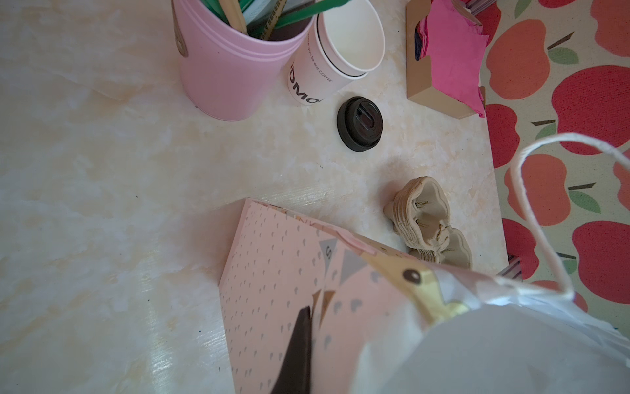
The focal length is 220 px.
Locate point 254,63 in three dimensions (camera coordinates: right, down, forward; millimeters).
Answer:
(-46, -99, 182)

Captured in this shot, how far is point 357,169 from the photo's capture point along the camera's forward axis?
399 mm

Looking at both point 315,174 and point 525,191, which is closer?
point 315,174

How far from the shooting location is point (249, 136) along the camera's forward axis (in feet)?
1.015

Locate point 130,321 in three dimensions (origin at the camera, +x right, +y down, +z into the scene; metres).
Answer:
(-0.192, 0.129, 0.235)

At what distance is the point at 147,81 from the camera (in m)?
0.257

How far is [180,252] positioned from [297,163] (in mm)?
190

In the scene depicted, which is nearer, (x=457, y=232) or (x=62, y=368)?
(x=62, y=368)

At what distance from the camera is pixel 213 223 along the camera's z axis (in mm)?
280

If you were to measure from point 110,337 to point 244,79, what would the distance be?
27.9 centimetres

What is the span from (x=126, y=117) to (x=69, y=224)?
116 mm

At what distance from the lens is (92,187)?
0.228m

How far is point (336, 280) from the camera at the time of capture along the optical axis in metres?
0.089

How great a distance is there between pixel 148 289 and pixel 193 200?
0.336 ft

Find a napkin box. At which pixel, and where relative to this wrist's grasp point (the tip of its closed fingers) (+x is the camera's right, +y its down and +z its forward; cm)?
(443, 68), offset (28.6, -29.8, 37.5)

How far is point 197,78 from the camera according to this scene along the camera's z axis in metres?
0.223

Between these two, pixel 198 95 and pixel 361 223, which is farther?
pixel 361 223

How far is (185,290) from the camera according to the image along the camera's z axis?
0.261 metres
